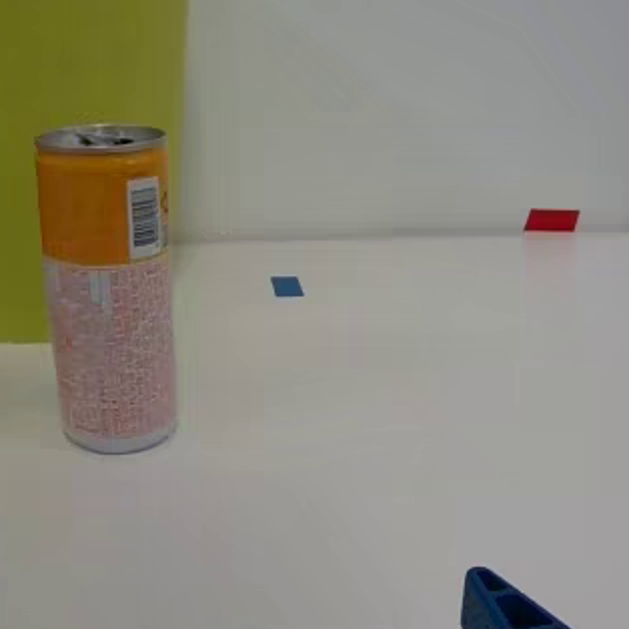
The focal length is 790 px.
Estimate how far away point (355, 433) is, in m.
0.36
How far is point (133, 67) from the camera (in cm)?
40.3
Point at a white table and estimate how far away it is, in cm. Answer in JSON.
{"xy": [415, 529], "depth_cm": 30.2}
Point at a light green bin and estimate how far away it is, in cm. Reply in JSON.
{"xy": [15, 71], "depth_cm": 37.6}
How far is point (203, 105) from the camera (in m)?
0.58
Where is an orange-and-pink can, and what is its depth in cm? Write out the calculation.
Pixel: (111, 291)
Opposite edges: (45, 291), (169, 287)
Apparent size = sqrt((169 - 45)**2 + (291 - 287)**2) = 124 px
Physical size ~ 5.0 cm
Depth = focal length * physical size / apparent size = 790 * 5.0 / 124 = 31.9 cm
